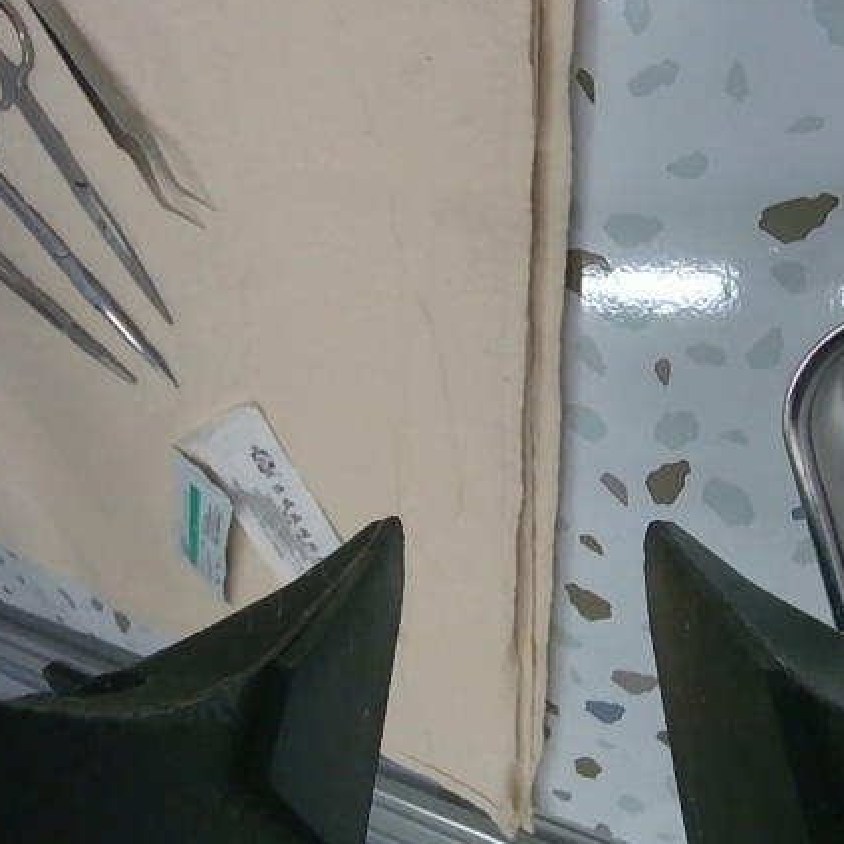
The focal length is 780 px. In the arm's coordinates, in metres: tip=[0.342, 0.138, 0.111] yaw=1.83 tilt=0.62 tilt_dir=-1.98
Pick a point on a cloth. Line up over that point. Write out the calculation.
Cloth: at (362, 120)
Where the gripper would land: (697, 360)
Error right in the image ≈ -0.108 m
Error up in the image ≈ 0.060 m
Image right, in the arm's axes = (cos(yaw), sin(yaw)) = (cos(1.83), sin(1.83)) = (-0.256, 0.967)
Image up, in the arm's axes = (-sin(yaw), cos(yaw)) = (-0.967, -0.256)
Move = error right · image right + error up · image up = -0.108 · (-0.256, 0.967) + 0.060 · (-0.967, -0.256) = (-0.030, -0.120) m
Goal = tip + move = (0.342, 0.138) + (-0.030, -0.120) = (0.312, 0.018) m
Distance to move = √((-0.030)² + (-0.120)²) = 0.124 m
Lined up before moving (within 0.02 m)? 0.124 ≥ 0.02, so no
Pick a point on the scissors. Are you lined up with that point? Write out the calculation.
Scissors: at (8, 70)
Where the gripper would land: (697, 360)
Error right in the image ≈ -0.288 m
Error up in the image ≈ 0.070 m
Image right, in the arm's axes = (cos(yaw), sin(yaw)) = (cos(1.83), sin(1.83)) = (-0.256, 0.967)
Image up, in the arm's axes = (-sin(yaw), cos(yaw)) = (-0.967, -0.256)
Move = error right · image right + error up · image up = -0.288 · (-0.256, 0.967) + 0.070 · (-0.967, -0.256) = (0.006, -0.296) m
Goal = tip + move = (0.342, 0.138) + (0.006, -0.296) = (0.348, -0.158) m
Distance to move = √(0.006² + (-0.296)²) = 0.296 m
Lined up (within 0.02 m)? 0.296 ≥ 0.02, so no
